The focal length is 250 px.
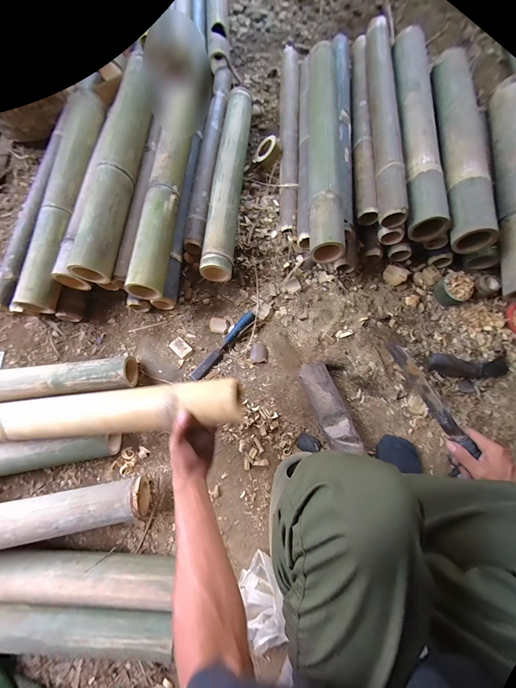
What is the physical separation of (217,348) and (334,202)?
16.76 inches

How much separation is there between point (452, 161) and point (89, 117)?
3.086 ft

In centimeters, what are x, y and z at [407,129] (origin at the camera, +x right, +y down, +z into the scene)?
(37.3, -53.3, 62.5)

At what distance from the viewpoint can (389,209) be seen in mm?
561

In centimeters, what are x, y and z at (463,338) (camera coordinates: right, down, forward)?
(52.8, -1.3, 64.4)

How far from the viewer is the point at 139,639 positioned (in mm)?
453

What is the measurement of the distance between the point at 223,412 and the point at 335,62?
0.919 m

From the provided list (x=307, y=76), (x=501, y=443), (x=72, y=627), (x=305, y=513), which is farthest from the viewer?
(x=307, y=76)

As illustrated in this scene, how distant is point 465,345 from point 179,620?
0.777 metres

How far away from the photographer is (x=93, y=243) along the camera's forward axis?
0.518 metres

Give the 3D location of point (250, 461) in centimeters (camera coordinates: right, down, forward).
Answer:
(-1.7, 27.2, 58.4)

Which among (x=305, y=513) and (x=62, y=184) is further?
(x=62, y=184)

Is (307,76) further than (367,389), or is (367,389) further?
(307,76)

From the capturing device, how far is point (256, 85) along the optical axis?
2.730 ft

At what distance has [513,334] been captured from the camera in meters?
0.648

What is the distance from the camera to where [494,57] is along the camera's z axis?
0.792 meters

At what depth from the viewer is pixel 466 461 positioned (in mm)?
436

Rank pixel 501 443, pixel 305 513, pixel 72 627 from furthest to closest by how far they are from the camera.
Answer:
pixel 501 443 > pixel 72 627 > pixel 305 513

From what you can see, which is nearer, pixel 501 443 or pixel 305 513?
pixel 305 513

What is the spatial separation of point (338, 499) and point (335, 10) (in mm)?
1477

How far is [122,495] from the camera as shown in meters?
0.502

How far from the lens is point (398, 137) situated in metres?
0.583

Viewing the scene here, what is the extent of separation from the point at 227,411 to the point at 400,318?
520 mm
